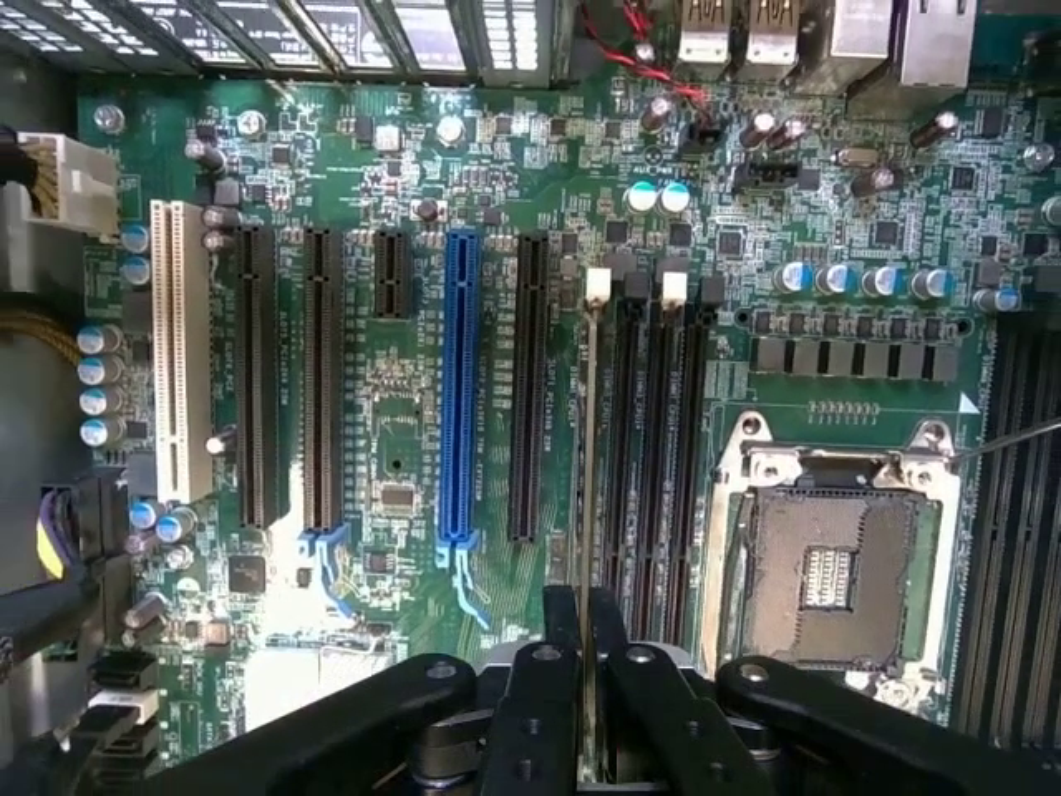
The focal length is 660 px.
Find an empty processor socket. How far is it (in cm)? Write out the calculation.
Location: (829, 572)
Edge pixels: (706, 535), (952, 558)
Size in pixels = √((952 - 706)² + (558 - 535)²) = 247 px
Physical size ≈ 7.8 cm
Distance from the camera = focal length × physical size / size in pixels = 660 × 7.8 / 247 = 20.8 cm
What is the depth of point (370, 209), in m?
0.192
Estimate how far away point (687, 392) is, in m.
0.194
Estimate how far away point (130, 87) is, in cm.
18.9
